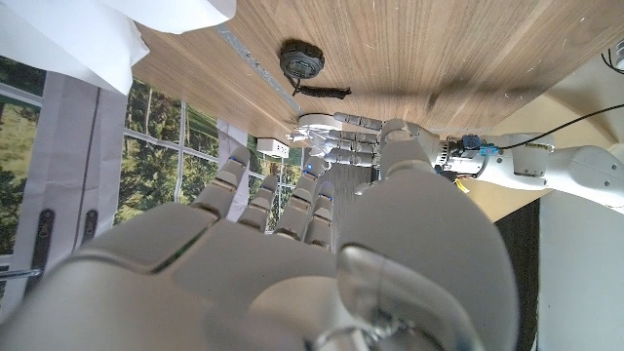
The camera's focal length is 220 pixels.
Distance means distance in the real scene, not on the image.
Please determine how far apart the spot at (466, 143) and the spot at (564, 283) are.
=> around 1.67 m
Please determine how far apart the spot at (195, 123) and the spot at (498, 200) are.
=> around 1.80 m
Please determine how far apart the spot at (249, 127) and the spot at (548, 213) are.
=> around 1.92 m
